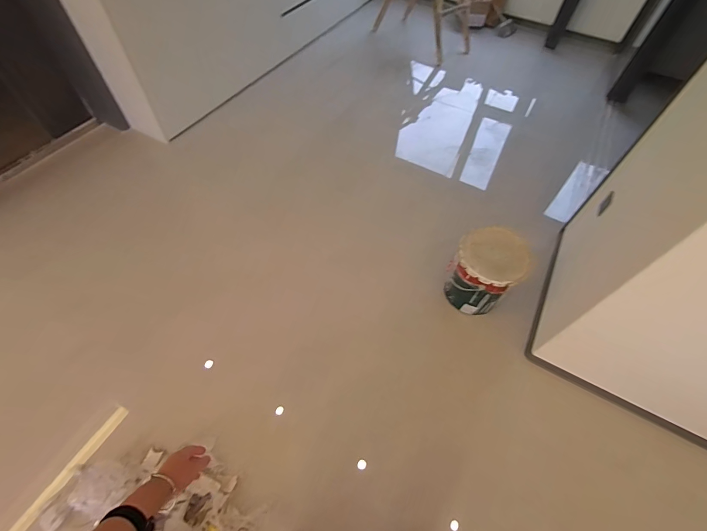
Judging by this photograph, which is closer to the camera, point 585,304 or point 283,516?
point 283,516

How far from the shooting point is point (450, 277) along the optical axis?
165.3cm

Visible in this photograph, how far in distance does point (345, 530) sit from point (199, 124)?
101.12 inches

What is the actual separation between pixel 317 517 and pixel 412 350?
715mm

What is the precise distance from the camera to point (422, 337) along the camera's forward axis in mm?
1582

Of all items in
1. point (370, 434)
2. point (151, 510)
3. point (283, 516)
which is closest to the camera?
point (151, 510)

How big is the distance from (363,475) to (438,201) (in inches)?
62.65

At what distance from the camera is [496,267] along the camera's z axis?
4.872 ft

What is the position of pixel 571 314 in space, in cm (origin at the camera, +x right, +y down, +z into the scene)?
(91.8, 20.4, 145.4)

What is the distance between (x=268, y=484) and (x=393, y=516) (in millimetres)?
465

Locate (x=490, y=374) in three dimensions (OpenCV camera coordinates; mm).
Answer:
(579, 457, 1459)

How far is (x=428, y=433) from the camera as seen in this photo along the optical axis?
1326mm

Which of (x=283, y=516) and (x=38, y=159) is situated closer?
(x=283, y=516)

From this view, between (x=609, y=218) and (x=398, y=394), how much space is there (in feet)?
3.806

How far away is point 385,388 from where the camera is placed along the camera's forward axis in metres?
1.447

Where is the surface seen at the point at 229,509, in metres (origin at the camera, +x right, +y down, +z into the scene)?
(-0.432, 0.848, 1.205)

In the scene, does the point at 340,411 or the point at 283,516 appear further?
the point at 340,411

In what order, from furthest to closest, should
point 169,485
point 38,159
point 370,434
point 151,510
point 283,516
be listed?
point 38,159, point 370,434, point 283,516, point 169,485, point 151,510

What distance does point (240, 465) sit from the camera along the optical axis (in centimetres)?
129.6

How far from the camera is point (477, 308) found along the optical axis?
1.619m

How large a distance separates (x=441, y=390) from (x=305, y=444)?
1.908 ft

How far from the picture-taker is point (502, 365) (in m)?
1.472

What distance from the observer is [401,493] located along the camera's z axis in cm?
125.4
